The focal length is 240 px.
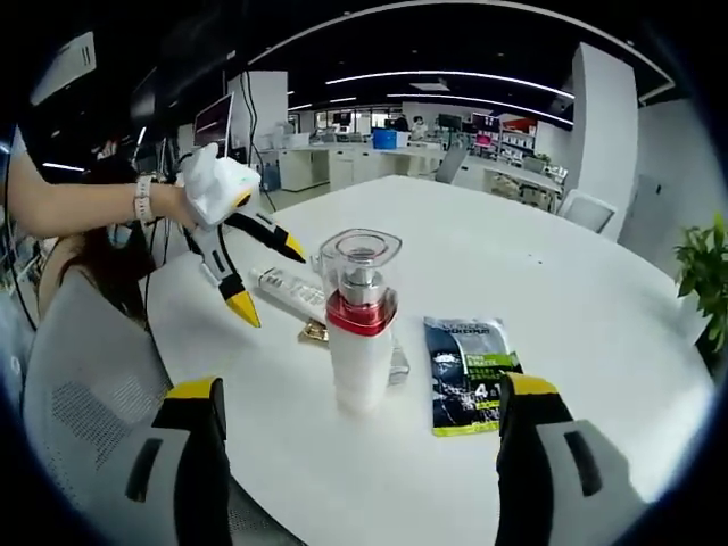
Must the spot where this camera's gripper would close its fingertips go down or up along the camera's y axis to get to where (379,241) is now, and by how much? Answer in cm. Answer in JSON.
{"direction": "up", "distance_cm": 7.2}

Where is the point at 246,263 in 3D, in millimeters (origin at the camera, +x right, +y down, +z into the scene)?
(-223, -18, 426)

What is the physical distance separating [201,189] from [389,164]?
107.95 inches

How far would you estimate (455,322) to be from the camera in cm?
29.2

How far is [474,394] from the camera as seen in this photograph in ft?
0.657

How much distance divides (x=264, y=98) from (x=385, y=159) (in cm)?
279.8

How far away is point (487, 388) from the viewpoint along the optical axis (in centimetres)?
20.3

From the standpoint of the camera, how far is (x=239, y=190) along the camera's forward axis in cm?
20.3

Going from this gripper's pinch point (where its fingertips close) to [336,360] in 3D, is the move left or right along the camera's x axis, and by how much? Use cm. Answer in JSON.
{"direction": "left", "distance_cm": 3.0}

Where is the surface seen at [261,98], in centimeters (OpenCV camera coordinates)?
(-179.5, -310.6, 316.2)

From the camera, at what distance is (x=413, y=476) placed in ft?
0.463

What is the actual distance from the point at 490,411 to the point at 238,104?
4907 millimetres

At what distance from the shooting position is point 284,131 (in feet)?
10.842

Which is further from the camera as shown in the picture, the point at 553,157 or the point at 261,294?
the point at 553,157

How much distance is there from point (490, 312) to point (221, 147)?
68.7 cm

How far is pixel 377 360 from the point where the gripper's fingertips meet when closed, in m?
0.022

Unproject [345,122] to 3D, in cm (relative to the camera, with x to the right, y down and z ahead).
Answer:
(-39.7, -359.5, 492.6)

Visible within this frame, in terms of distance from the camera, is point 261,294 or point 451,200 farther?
point 451,200

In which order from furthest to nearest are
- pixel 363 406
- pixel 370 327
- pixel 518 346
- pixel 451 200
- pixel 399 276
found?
pixel 451 200 > pixel 399 276 > pixel 518 346 > pixel 363 406 > pixel 370 327

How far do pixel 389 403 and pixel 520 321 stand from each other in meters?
0.224

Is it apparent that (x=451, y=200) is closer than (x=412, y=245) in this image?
No

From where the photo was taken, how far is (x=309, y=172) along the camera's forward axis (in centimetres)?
347.4

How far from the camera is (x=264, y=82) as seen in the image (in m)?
3.066

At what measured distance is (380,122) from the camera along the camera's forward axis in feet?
16.080

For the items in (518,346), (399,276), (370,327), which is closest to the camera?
(370,327)

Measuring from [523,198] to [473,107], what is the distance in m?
2.761

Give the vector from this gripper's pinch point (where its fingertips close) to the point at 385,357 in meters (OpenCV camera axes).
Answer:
(0.005, 0.003, 0.028)
